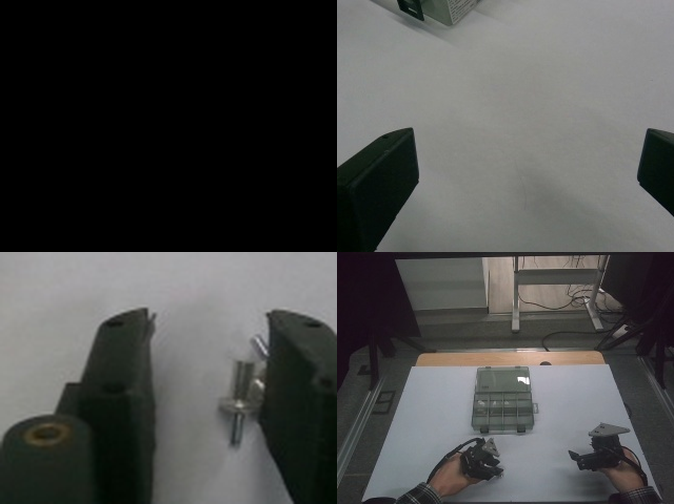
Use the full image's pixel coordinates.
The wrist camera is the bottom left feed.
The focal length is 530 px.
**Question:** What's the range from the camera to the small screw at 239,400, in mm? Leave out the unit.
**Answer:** 120

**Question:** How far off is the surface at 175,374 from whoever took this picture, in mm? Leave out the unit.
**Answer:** 120

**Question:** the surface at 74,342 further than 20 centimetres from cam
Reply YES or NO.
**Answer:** NO

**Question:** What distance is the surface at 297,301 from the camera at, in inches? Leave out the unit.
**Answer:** 5.0

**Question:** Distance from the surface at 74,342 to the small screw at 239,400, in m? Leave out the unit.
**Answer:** 0.039

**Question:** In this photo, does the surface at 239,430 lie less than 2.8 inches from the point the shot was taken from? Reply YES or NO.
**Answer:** NO

